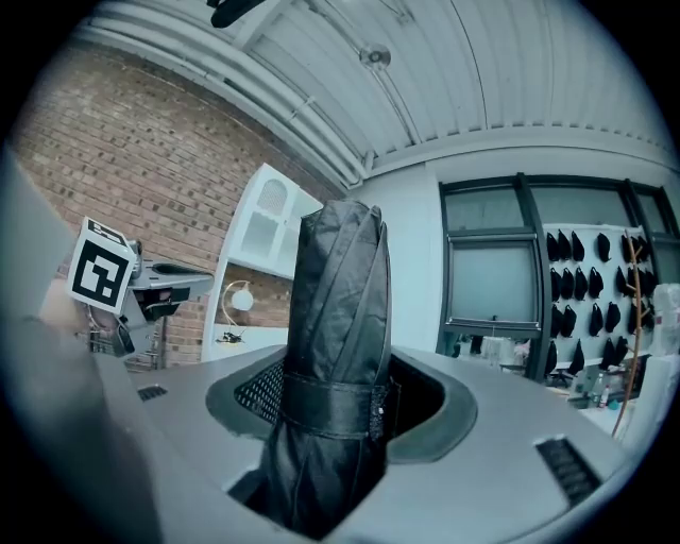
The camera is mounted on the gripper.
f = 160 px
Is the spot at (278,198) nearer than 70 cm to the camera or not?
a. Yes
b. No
b
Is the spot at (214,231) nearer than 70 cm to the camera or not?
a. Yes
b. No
b
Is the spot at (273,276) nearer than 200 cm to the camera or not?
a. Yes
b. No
a
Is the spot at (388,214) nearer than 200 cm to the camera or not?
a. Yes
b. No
a
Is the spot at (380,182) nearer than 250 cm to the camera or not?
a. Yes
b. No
a
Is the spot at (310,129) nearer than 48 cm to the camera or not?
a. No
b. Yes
a
